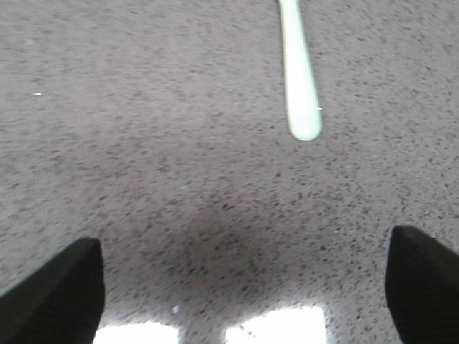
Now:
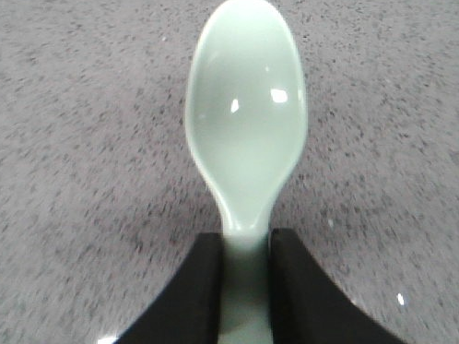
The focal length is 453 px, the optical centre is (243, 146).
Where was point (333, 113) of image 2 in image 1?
[348, 6]
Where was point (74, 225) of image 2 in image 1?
[125, 75]
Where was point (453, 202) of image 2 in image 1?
[442, 82]
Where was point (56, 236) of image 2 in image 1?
[110, 82]
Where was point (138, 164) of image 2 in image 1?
[183, 31]
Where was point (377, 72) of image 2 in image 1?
out of view
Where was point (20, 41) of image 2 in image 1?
out of view
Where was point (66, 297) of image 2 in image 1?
[116, 131]
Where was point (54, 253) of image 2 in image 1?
[108, 95]
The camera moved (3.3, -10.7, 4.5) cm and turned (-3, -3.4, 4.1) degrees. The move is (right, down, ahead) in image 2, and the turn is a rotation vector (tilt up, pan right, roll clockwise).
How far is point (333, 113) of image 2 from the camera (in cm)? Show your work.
Same point in image 1: (348, 6)
Lens distortion: small
Without the rotation = (348, 6) rotated by (3, 3.4, -4.1) degrees = (367, -31)
Parallax in y = -31 − 113 = -144 px
Pixels from centre = -31 − 146 = -177 px
Depth = (focal length × move down − pixels from centre × move ahead) ÷ parallax = (453 × (-10.7) − (-177) × 4.5) ÷ (-144) = (-4847.1 − (-796.5)) ÷ (-144) = -4050.6 ÷ (-144) = 28.1 cm
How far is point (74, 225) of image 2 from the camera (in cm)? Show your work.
Same point in image 1: (125, 75)
Lens distortion: small
Without the rotation = (125, 75) rotated by (3, 3.4, -4.1) degrees = (147, 59)
Parallax in y = 59 − 225 = -166 px
Pixels from centre = 59 − 146 = -87 px
Depth = (focal length × move down − pixels from centre × move ahead) ÷ parallax = (453 × (-10.7) − (-87) × 4.5) ÷ (-166) = (-4847.1 − (-391.5)) ÷ (-166) = -4455.6 ÷ (-166) = 26.8 cm
